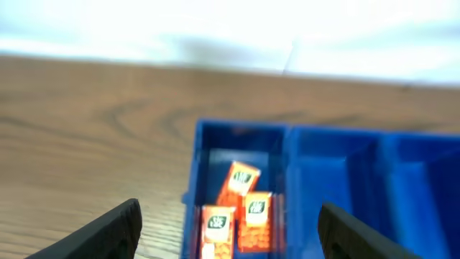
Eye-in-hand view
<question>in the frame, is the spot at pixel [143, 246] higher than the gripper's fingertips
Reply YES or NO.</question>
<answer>NO.</answer>
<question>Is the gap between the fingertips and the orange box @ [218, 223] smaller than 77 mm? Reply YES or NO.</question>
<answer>NO.</answer>
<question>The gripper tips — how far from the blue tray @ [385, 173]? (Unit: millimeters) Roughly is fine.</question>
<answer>That's about 207 mm.</answer>
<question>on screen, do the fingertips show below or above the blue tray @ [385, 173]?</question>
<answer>The fingertips appear below the blue tray @ [385, 173] in the photo.</answer>
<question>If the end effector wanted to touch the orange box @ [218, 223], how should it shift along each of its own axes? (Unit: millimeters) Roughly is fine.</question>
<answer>Go 14 mm to the left, 125 mm down and 106 mm forward.</answer>
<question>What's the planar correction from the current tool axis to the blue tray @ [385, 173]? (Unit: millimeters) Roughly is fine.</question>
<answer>In the tool frame, pointing the fingers straight at the blue tray @ [385, 173] calls for a shift of 151 mm to the right and 66 mm down.</answer>
